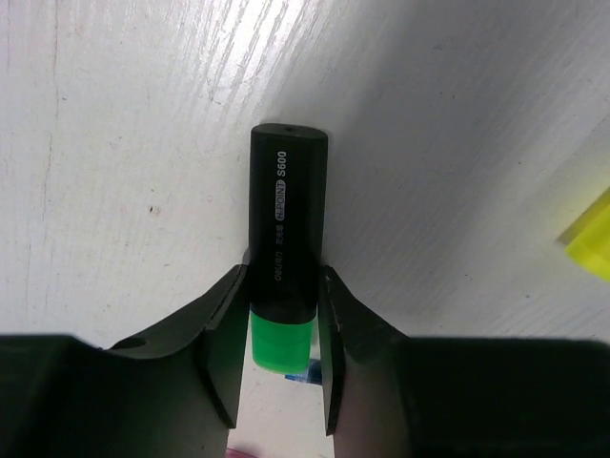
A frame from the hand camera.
the green highlighter near 289,155 width: 2.5 centimetres
camera depth of the green highlighter near 289,155: 11.3 centimetres
